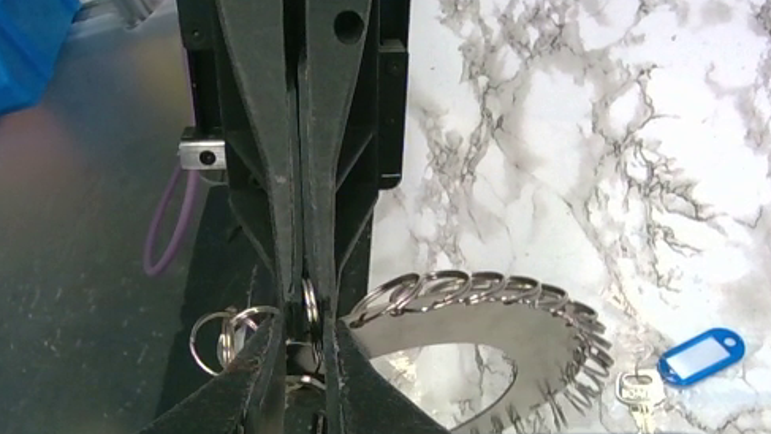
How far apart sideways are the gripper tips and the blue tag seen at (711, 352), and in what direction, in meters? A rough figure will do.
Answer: right by 0.22 m
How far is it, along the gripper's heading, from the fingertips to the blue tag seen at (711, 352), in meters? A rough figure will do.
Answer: 0.10 m
